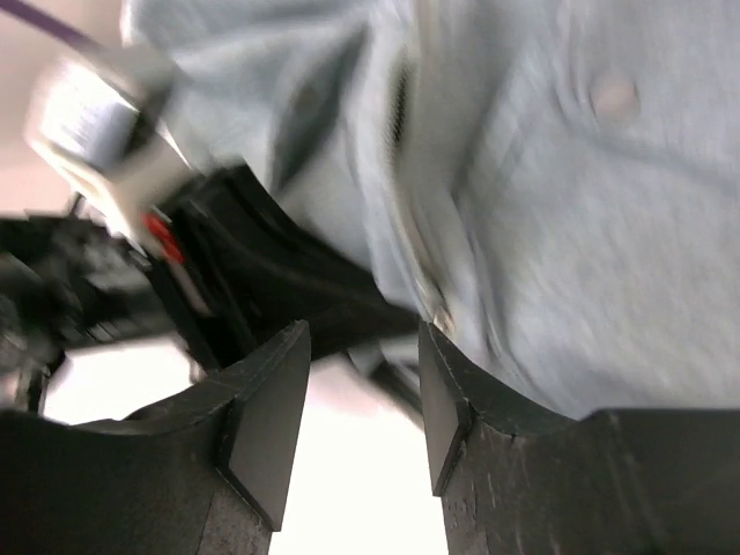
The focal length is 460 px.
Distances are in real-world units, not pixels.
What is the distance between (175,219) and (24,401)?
0.89m

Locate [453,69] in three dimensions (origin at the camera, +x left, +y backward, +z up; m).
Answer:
(-0.034, -0.210, 0.095)

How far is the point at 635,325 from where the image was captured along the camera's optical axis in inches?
7.36

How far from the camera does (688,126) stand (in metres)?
0.17

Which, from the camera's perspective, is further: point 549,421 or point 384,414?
point 384,414

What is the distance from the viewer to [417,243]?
0.680ft

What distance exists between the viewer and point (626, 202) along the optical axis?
18.3 cm

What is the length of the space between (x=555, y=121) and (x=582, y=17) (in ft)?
0.14

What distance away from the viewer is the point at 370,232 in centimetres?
20.7

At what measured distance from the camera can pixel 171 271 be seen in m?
0.19

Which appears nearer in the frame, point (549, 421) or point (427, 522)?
point (549, 421)

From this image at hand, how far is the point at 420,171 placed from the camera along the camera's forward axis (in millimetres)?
211

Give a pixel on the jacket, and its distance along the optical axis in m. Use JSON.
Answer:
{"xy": [555, 208], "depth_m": 0.205}

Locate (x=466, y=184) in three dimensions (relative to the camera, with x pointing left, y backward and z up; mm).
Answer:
(-42, -222, 44)

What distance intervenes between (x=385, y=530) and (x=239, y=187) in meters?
0.22

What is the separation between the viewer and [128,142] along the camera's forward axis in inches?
7.04

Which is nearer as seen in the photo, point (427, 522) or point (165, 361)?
point (427, 522)

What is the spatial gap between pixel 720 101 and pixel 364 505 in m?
0.28
